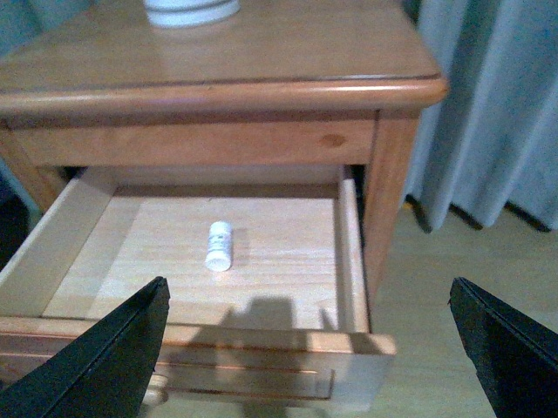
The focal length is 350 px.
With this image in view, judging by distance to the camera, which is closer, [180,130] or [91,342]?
[91,342]

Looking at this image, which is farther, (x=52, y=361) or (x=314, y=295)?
(x=314, y=295)

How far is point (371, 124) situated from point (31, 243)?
37.0 centimetres

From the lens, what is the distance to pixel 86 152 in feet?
1.235

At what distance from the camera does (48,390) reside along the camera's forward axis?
0.061 metres

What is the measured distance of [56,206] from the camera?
0.403m

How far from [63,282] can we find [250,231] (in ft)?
0.770

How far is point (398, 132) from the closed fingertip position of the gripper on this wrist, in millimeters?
258

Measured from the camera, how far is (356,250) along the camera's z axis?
0.322 meters

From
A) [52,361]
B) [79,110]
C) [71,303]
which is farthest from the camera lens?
[71,303]

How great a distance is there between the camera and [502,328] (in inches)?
3.14

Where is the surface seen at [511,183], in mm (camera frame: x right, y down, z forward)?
(462, -60, 685)

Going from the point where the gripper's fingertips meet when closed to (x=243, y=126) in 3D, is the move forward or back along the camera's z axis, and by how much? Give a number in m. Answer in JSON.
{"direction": "forward", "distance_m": 0.225}

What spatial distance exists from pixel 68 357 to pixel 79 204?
42.7 cm

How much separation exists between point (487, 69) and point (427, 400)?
54.7 cm

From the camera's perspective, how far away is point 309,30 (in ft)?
1.288

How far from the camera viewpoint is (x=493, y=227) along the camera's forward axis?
764 millimetres

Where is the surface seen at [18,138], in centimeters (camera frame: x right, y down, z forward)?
(-27.9, -8.1, 36.8)

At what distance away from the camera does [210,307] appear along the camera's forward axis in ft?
1.255

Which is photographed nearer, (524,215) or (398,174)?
(398,174)

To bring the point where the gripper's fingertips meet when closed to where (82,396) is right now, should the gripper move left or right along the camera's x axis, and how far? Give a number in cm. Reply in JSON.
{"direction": "left", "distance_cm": 4.5}

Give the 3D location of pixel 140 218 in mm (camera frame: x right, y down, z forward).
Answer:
(-190, 7, 475)

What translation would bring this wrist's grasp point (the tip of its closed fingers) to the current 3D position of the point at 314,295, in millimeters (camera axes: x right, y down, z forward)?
(31, 69, 283)

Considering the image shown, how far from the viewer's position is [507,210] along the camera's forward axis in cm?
79.1

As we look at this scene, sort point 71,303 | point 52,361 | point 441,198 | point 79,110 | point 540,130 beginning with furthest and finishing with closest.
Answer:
point 441,198
point 540,130
point 71,303
point 79,110
point 52,361

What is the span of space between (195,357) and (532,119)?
678 mm

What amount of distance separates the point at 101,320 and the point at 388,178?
0.326 m
